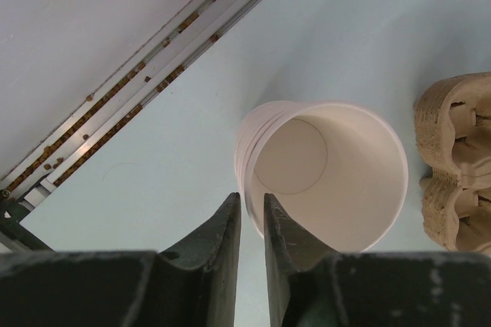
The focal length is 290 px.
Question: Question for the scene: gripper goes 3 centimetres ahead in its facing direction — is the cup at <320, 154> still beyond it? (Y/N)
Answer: Y

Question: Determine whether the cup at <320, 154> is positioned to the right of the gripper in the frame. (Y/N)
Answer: Y

